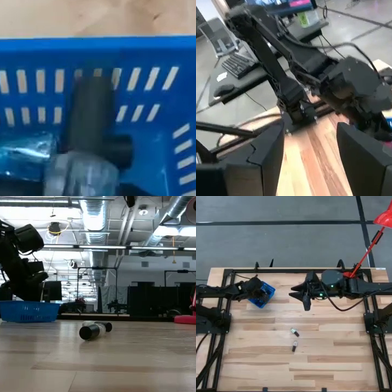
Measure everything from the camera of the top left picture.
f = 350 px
- depth from camera for the spot at x=137, y=150
Tell me briefly.
- Somewhere near 16.4 centimetres.
- What's the depth to the spot at x=11, y=142? Answer in a sentence.
- I'd estimate 14.2 centimetres.
- Compare the depth of the dark cap at x=118, y=151 and the spot at x=188, y=160; which is closer to the camera? Tell me briefly.
- Looks like the dark cap at x=118, y=151.
- What's the range from the camera to the spot at x=23, y=31? Tell me briefly.
- Roughly 18.6 centimetres from the viewpoint.
- Camera-to-spot at x=52, y=17 range? Tell me briefly.
- Somewhere near 19.2 centimetres.
- Is the spot at x=195, y=98 farther from the camera than the spot at x=54, y=4, or is it the other way around? Tell me briefly.
- Looks like the spot at x=54, y=4.
- What is the true 3D distance from the dark cap at x=118, y=151 to the spot at x=23, y=31? Tell me briefly.
- 9.4 centimetres or so.
